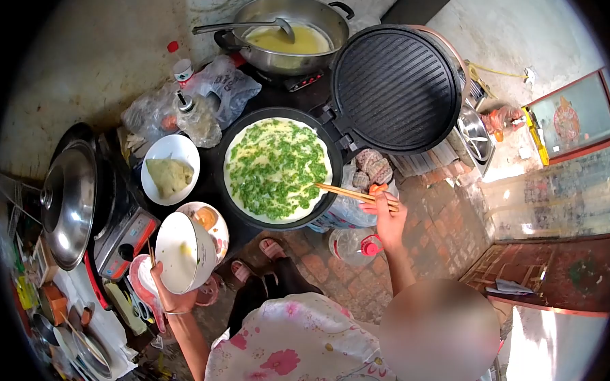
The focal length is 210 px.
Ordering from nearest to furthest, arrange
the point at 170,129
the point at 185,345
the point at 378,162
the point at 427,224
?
the point at 185,345 < the point at 170,129 < the point at 378,162 < the point at 427,224

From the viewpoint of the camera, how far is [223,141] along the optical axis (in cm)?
51.2

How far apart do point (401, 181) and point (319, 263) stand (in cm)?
88.0

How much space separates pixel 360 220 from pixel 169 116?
2.207 ft

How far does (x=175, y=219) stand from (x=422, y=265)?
5.795 feet

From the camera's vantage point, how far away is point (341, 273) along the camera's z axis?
1313 mm

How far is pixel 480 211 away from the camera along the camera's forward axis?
177.4cm

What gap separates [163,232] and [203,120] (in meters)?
0.256

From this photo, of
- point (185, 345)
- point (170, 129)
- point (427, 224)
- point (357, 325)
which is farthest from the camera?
point (427, 224)

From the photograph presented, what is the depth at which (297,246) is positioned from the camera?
127.7cm

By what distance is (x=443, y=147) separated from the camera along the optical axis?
1023mm

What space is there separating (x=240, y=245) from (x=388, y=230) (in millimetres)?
375

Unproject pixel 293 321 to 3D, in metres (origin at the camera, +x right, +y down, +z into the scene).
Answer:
(-0.020, 0.208, 0.288)

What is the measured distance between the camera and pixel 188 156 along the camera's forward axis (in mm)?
533

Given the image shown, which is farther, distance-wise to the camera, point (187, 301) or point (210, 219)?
point (210, 219)

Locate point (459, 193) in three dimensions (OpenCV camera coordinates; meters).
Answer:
(1.607, 0.019, 1.752)

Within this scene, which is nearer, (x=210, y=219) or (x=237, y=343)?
(x=237, y=343)

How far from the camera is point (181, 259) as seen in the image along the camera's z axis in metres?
0.350

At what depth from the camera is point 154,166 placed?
1.576 feet

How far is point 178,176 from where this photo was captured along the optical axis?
49.7cm

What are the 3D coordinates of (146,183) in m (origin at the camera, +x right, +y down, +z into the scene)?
(-0.459, -0.024, 0.476)

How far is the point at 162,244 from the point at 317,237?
3.493 ft
